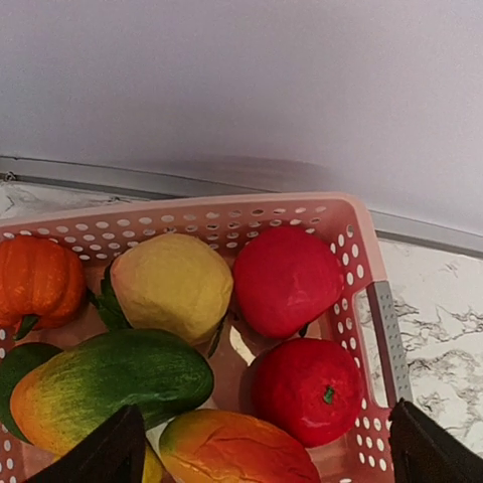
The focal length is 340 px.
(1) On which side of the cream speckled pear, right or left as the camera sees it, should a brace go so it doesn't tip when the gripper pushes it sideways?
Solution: left
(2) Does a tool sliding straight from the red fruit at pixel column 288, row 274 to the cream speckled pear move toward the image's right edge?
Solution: no
